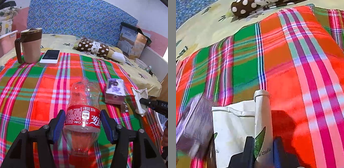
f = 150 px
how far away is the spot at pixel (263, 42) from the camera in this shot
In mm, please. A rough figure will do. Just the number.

261

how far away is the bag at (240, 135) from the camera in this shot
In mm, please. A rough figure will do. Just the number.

127

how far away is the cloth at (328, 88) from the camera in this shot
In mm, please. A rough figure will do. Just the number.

151

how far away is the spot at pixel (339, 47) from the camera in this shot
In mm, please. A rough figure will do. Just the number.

212

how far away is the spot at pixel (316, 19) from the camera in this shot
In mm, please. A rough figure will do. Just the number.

273

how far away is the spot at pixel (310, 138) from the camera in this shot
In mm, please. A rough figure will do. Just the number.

128

